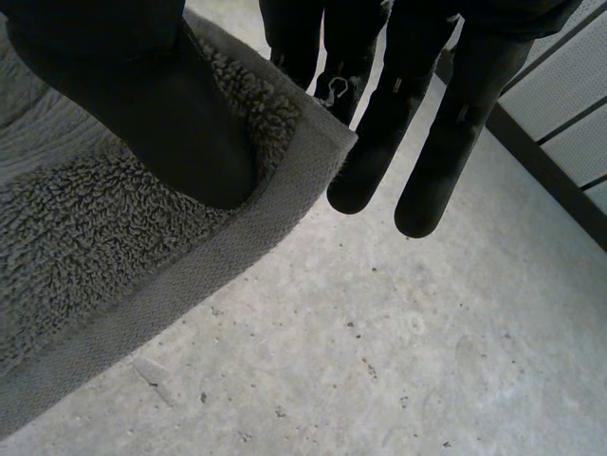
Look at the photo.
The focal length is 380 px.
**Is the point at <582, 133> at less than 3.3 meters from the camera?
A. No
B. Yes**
B.

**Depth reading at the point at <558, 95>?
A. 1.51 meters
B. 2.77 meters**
A.

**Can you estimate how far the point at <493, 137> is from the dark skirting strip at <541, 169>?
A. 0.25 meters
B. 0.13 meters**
A.

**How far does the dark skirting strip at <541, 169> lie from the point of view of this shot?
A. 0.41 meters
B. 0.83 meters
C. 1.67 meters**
C.

